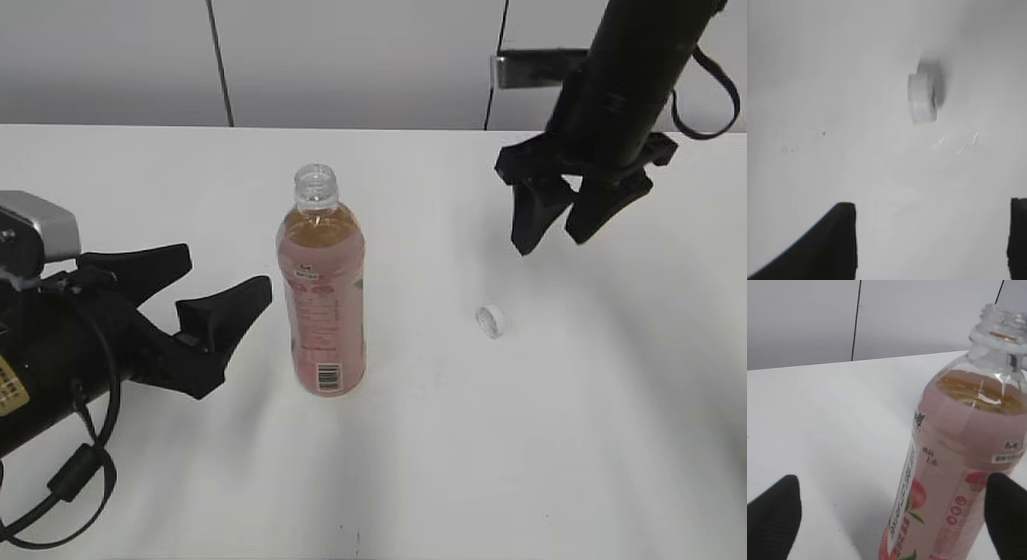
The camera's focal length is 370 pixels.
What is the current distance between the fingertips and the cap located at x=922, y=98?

The gap is 10.1 centimeters.

